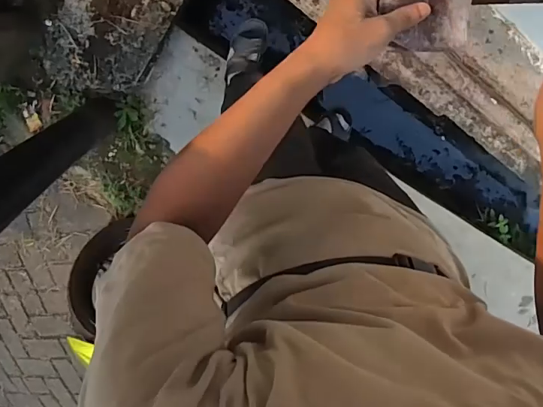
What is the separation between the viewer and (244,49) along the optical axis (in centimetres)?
130.5

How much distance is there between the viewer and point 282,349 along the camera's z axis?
0.28 meters

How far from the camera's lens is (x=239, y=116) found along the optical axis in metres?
0.39

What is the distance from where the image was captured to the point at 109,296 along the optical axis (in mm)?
333

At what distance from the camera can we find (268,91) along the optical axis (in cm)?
38.5

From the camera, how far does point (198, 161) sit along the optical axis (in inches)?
15.68

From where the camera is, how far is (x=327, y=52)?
1.199 feet

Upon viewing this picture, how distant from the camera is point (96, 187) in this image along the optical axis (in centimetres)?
146.8

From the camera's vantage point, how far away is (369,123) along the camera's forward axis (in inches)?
77.00
